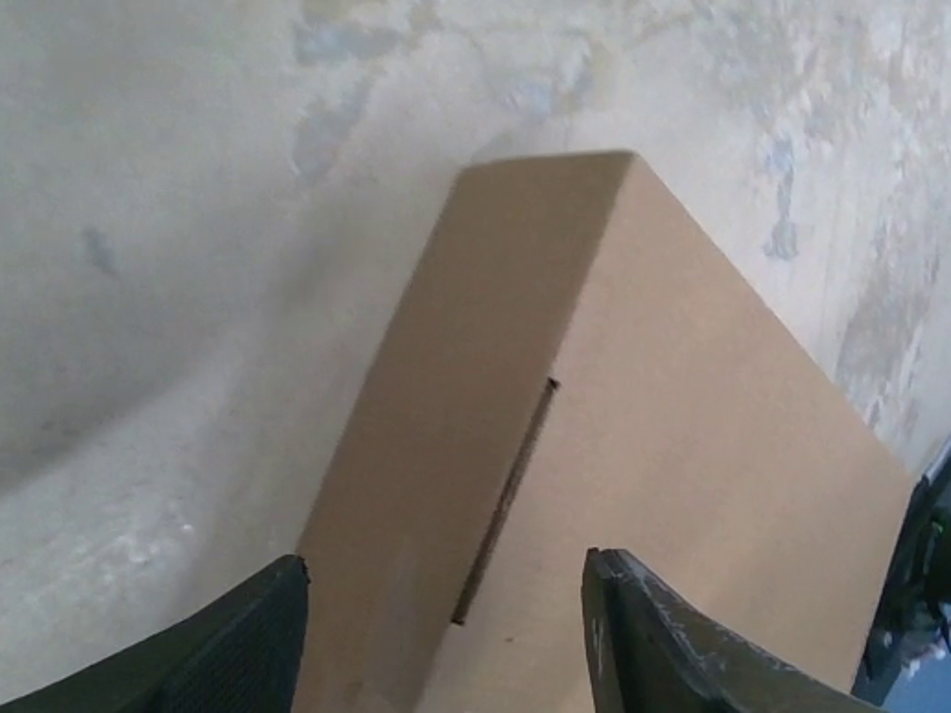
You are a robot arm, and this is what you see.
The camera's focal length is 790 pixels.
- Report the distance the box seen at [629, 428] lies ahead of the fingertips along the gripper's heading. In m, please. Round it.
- That'd be 0.06 m.
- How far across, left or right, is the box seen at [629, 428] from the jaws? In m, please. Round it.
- It's 0.04 m right.
